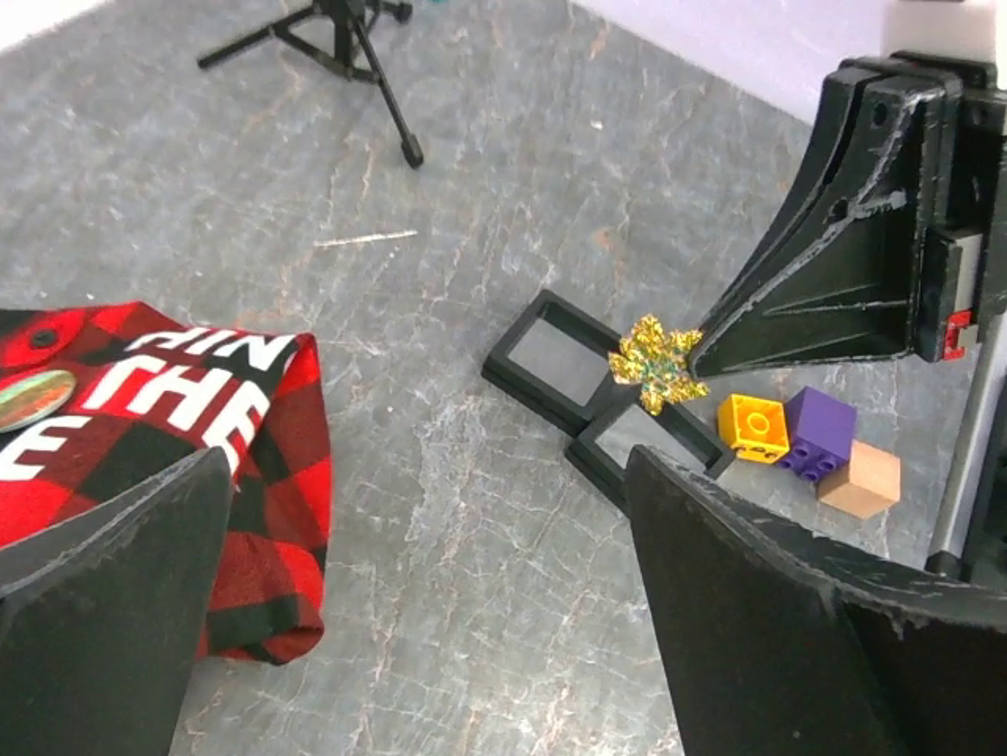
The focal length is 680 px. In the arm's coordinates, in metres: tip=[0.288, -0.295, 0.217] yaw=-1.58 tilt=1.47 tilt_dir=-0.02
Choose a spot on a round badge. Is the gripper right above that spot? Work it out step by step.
Round badge: at (22, 399)
Going straight down, the gripper lands at: (385, 659)
Offset right in the picture ≈ -0.160 m
Offset up in the picture ≈ 0.085 m
Picture right, in the arm's axes = (cos(yaw), sin(yaw)) = (cos(-1.58), sin(-1.58)) = (-0.009, -1.000)
Picture up, in the arm's axes = (-sin(yaw), cos(yaw)) = (1.000, -0.009)
Move = offset right × picture right + offset up × picture up = -0.160 × (-0.009, -1.000) + 0.085 × (1.000, -0.009) = (0.086, 0.159) m
Target = tip + move = (0.288, -0.295) + (0.086, 0.159) = (0.374, -0.136) m
Length of the move = √(0.086² + 0.159²) = 0.181 m
Lined up (within 0.02 m)? 0.181 ≥ 0.02, so no
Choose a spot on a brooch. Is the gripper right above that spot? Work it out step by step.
Brooch: at (658, 364)
Going straight down, the gripper lands at: (385, 659)
Offset right in the picture ≈ 0.105 m
Offset up in the picture ≈ 0.095 m
Picture right, in the arm's axes = (cos(yaw), sin(yaw)) = (cos(-1.58), sin(-1.58)) = (-0.009, -1.000)
Picture up, in the arm's axes = (-sin(yaw), cos(yaw)) = (1.000, -0.009)
Move = offset right × picture right + offset up × picture up = 0.105 × (-0.009, -1.000) + 0.095 × (1.000, -0.009) = (0.094, -0.106) m
Target = tip + move = (0.288, -0.295) + (0.094, -0.106) = (0.382, -0.401) m
Length of the move = √(0.094² + (-0.106)²) = 0.142 m
Lined up (within 0.02 m)? 0.142 ≥ 0.02, so no
